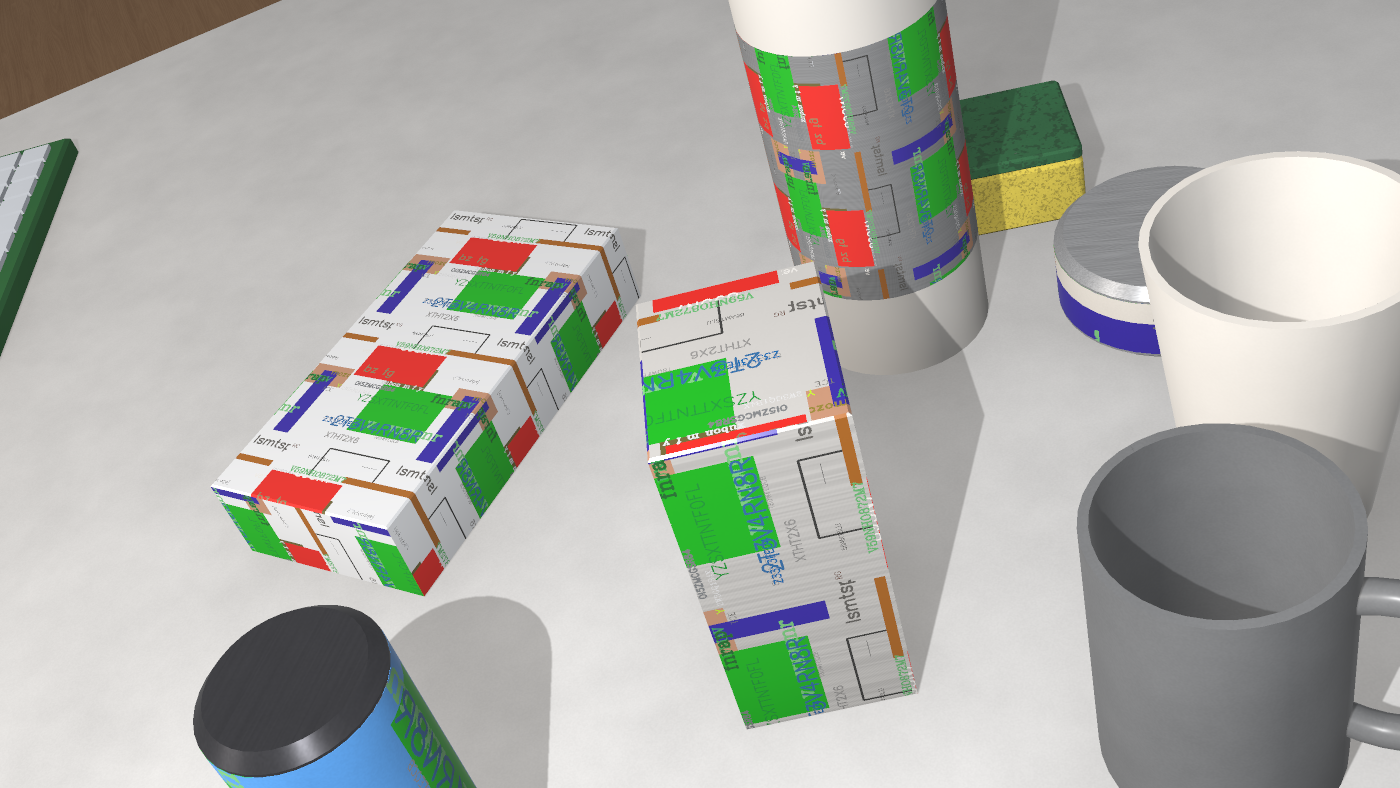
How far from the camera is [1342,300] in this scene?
1.622ft

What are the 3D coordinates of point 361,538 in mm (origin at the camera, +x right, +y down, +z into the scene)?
(-129, 55, 570)

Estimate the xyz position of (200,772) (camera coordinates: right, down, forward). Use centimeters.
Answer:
(-18.1, 13.7, 54.4)

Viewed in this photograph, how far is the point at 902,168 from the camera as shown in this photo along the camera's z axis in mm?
547

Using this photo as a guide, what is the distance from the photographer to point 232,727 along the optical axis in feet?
1.229

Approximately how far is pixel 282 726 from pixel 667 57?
21.92 inches

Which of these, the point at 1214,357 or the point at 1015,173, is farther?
the point at 1015,173

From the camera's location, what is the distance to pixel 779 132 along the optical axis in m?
0.550

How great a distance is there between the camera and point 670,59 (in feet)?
2.777

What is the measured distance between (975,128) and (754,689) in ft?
0.964

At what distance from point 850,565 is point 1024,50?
40.7cm

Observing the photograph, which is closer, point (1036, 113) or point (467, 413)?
point (467, 413)

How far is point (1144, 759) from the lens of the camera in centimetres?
42.6

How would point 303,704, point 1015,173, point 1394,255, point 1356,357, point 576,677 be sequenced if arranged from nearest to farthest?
point 303,704
point 1356,357
point 1394,255
point 576,677
point 1015,173

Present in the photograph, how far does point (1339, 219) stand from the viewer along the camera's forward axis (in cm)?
47.9

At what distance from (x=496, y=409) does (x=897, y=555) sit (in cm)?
17.4

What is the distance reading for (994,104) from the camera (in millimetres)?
671
